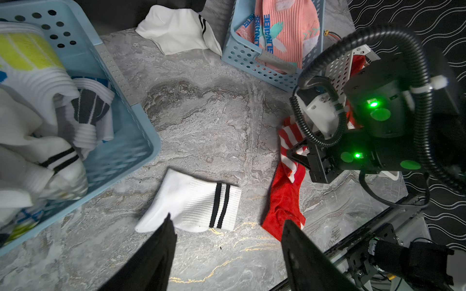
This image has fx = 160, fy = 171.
<question>Would the claim 'the white sock @ x=193, y=199 sits to the left of the red sock @ x=290, y=172 from the camera's view' be accurate?
A: yes
B: no</question>
<answer>A</answer>
<question>An instruction says 'move ___ from the white sock @ x=193, y=199 to reach the red sock @ x=290, y=172' in the camera's view. Which word would make it wrong, left or right?
A: left
B: right</question>
<answer>A</answer>
